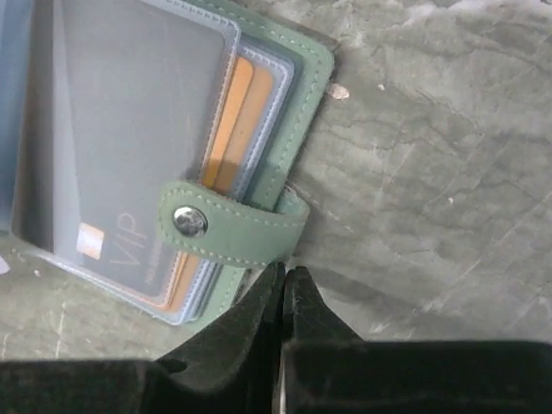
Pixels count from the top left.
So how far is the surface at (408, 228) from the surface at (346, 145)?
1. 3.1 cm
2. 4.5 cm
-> 1
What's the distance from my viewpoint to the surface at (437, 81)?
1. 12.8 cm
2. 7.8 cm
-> 1
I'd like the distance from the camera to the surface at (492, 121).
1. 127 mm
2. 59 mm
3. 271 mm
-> 1
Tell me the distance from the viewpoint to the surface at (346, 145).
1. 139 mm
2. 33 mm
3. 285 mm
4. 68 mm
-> 1
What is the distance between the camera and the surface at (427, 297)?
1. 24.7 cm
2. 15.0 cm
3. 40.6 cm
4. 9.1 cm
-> 2
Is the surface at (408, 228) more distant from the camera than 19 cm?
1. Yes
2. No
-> 2
